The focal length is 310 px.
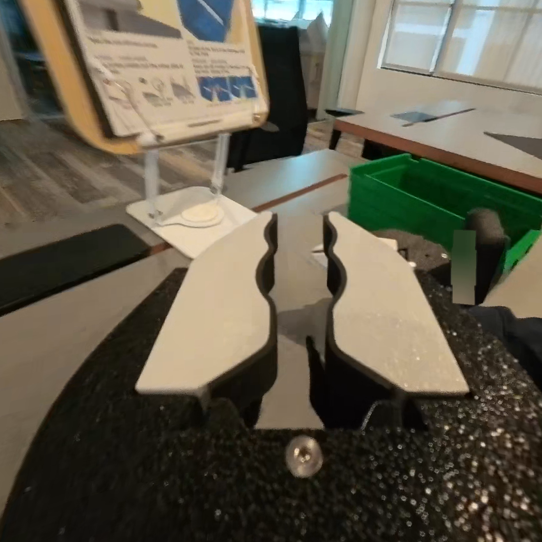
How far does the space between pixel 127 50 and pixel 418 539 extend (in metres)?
0.465

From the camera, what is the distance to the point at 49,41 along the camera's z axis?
304 millimetres

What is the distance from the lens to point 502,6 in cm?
274.8

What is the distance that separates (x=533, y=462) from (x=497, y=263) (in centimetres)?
25.3

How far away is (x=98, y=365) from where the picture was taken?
0.074m

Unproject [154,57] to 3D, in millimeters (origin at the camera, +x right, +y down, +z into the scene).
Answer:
(-142, -270, 378)

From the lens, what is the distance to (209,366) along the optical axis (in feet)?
0.234

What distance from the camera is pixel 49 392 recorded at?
316 mm

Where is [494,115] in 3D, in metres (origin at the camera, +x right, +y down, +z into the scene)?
(1.076, -0.752, 1.324)

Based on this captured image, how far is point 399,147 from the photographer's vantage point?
811 mm

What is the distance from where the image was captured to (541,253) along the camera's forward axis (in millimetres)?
552

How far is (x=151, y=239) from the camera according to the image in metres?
0.509

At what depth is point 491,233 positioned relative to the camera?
23.5 centimetres

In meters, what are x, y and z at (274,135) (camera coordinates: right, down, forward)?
(0.026, -0.627, 1.367)

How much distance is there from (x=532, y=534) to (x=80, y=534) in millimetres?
60
